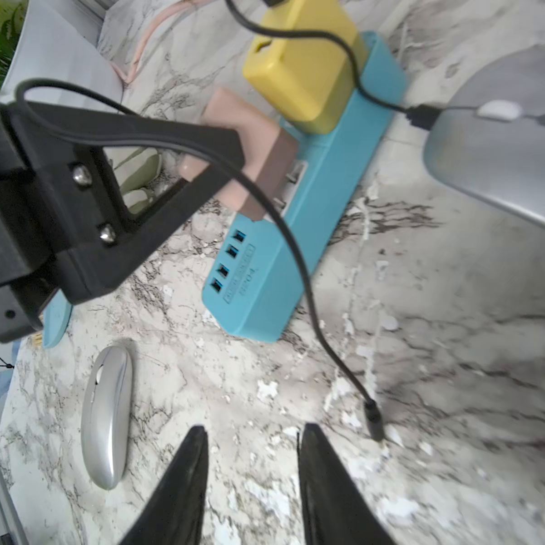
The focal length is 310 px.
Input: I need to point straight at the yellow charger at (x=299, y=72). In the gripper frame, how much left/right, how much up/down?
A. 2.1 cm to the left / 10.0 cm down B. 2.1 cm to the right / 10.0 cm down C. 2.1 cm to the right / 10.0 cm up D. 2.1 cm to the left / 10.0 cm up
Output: C
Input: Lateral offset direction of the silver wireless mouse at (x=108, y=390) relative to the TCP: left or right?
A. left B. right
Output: A
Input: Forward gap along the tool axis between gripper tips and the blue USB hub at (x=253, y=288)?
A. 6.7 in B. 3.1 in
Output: B
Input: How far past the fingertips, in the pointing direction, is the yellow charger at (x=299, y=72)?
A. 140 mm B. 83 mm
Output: B
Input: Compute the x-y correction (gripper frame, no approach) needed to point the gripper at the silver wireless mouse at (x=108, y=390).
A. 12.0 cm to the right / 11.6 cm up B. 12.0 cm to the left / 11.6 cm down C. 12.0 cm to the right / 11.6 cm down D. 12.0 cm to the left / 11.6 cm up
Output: B
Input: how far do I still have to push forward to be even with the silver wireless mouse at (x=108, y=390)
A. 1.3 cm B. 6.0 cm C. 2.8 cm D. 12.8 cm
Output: D
